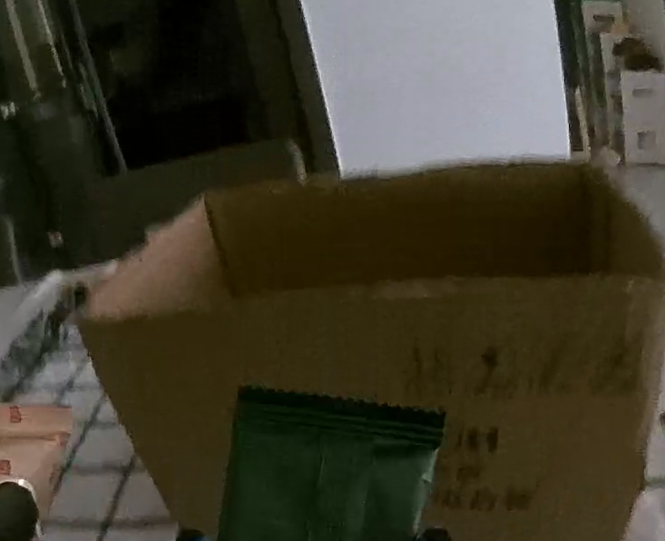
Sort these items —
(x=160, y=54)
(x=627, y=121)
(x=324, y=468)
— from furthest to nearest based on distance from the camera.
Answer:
(x=627, y=121)
(x=160, y=54)
(x=324, y=468)

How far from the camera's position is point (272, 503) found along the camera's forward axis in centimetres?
11.0

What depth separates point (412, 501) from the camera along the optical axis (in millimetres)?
109

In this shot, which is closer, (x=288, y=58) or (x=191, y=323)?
(x=191, y=323)

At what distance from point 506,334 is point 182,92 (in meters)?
1.644

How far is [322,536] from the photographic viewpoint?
0.105m

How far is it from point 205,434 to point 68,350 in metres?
0.391

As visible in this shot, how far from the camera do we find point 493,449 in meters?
0.193

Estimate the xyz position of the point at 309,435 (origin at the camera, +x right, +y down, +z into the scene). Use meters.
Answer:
(-0.005, 0.036, 0.118)

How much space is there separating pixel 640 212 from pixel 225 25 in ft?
5.174

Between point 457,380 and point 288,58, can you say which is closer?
point 457,380

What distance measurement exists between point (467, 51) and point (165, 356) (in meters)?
1.263

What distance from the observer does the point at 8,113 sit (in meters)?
1.645

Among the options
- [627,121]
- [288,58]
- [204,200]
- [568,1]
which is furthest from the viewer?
[568,1]

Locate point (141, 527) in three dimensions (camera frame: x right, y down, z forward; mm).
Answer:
(-116, 151, 296)

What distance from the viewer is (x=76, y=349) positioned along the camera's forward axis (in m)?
0.545

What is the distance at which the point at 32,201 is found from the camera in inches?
70.61

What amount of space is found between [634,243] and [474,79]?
1.202 metres

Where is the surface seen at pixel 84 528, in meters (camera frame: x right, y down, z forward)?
(-0.158, 0.157, 0.300)

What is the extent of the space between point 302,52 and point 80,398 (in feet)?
3.639

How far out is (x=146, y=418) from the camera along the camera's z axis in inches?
9.13

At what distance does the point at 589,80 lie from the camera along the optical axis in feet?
11.182

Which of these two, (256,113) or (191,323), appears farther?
(256,113)
